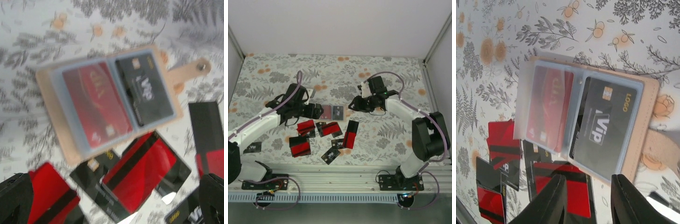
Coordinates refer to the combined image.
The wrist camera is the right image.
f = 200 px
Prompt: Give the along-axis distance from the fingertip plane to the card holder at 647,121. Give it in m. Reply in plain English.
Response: The approach depth from the fingertips to the card holder at 647,121 is about 0.07 m.

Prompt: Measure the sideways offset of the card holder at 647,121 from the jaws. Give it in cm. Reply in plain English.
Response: Measured left/right from the fingertips, the card holder at 647,121 sits 4 cm right.

